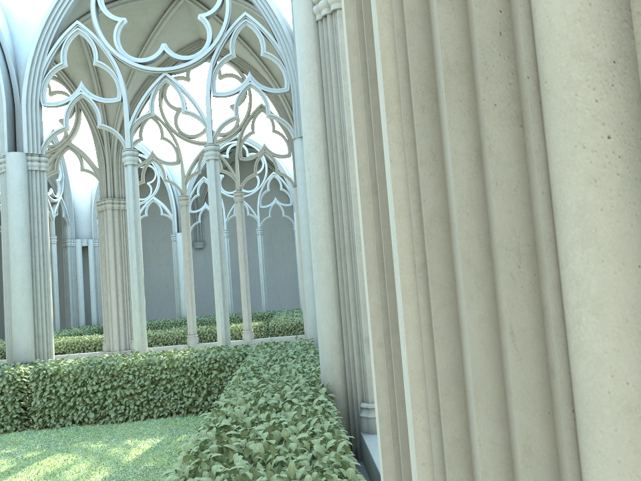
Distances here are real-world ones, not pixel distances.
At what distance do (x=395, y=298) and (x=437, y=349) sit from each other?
1.37 ft

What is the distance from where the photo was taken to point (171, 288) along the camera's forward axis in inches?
1034

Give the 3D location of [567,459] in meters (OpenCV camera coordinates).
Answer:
(0.32, 0.28, 0.76)

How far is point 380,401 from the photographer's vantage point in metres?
1.30

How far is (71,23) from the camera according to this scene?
10.1 m

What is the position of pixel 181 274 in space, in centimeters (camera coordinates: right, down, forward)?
(-513, 124, 2189)

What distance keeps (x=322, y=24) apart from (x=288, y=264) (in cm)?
2204

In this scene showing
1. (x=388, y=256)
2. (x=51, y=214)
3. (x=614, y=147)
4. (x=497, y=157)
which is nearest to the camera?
(x=614, y=147)

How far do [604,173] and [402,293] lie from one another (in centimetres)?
33

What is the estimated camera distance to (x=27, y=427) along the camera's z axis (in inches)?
319

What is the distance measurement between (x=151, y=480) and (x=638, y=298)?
17.8ft

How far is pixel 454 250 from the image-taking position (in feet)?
2.84

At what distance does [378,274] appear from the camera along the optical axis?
1302 millimetres

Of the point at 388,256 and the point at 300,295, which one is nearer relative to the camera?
the point at 388,256

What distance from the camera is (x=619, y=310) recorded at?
72cm

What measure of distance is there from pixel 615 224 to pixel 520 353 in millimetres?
211

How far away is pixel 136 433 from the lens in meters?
7.28

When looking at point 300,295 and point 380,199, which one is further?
point 300,295

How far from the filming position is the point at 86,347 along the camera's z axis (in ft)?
46.1

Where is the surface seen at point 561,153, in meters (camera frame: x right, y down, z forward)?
(0.31, -0.11, 0.76)

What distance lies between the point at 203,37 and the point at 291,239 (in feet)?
44.4

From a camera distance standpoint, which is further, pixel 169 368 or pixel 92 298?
pixel 92 298

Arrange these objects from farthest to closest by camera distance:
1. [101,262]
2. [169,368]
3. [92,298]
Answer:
[92,298], [101,262], [169,368]
